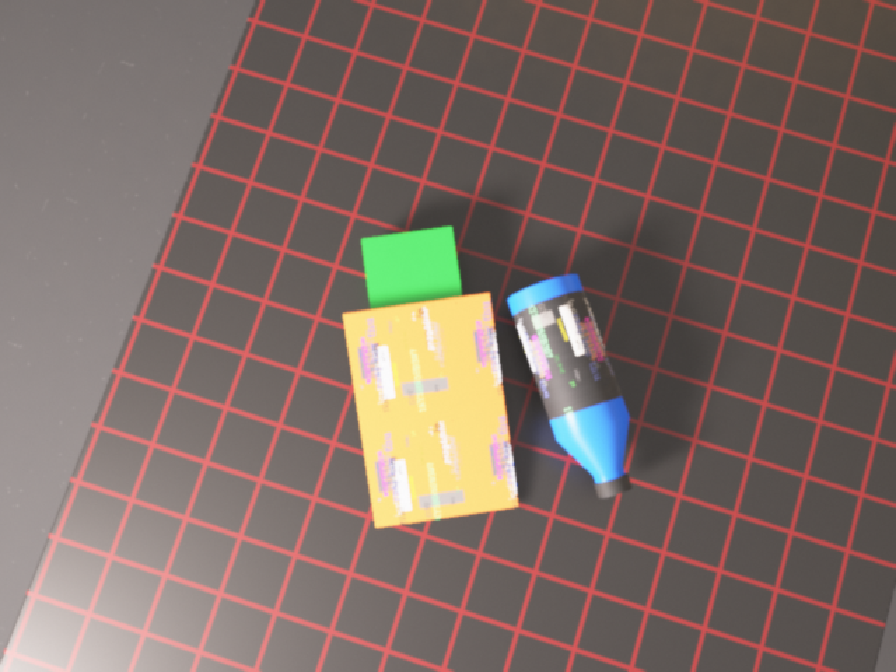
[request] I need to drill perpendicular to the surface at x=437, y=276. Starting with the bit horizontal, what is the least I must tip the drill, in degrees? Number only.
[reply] 90
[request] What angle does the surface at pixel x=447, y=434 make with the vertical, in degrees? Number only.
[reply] 77
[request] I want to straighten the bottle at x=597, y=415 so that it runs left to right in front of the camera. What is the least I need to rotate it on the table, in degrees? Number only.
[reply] 71
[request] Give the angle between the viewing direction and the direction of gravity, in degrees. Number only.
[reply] 8
